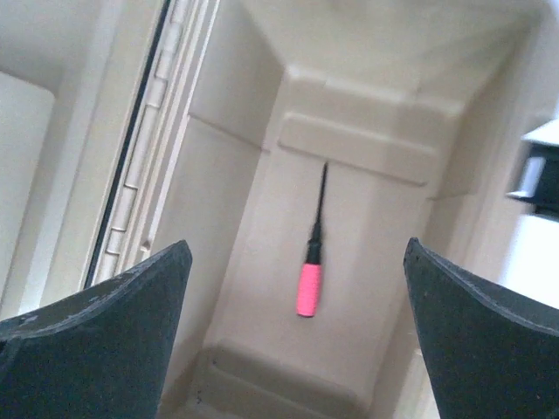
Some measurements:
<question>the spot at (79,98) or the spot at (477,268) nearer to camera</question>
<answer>the spot at (477,268)</answer>
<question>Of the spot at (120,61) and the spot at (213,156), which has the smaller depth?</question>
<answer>the spot at (120,61)</answer>
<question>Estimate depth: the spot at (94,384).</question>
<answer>approximately 8.2 cm</answer>
